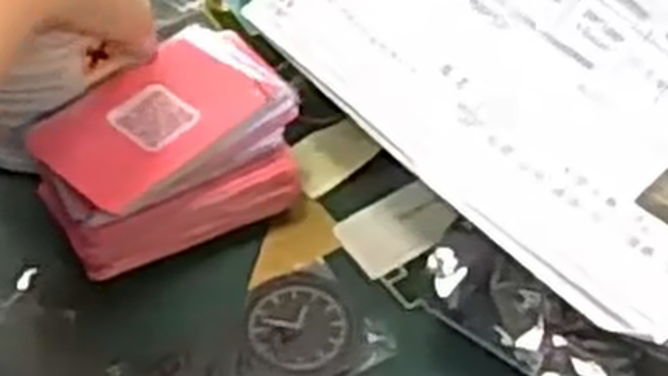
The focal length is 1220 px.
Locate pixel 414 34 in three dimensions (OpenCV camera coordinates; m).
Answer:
(0.031, -0.060, 0.477)

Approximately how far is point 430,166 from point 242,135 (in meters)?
0.073

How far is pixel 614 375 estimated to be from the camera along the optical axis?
436mm

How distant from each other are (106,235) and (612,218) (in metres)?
0.188

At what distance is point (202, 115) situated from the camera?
46.8 cm

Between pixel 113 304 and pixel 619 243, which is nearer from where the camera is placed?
pixel 619 243

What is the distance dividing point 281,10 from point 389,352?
14.2 centimetres

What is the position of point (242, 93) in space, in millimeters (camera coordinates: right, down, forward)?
(-36, -37, 475)

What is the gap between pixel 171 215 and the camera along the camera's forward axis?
1.552ft

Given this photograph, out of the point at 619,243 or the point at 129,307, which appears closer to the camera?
the point at 619,243

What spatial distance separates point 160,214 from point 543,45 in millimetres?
162

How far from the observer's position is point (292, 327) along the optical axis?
461mm

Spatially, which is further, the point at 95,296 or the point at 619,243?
the point at 95,296

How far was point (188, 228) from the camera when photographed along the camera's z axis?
0.481 metres

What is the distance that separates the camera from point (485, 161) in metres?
0.455

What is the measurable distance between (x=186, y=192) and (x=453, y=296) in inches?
4.35

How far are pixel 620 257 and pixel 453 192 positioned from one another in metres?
0.065

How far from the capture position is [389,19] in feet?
1.575

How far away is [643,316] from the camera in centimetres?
41.4

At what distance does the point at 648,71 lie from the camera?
0.468 metres

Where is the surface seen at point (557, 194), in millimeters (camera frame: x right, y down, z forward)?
(82, 2, 446)
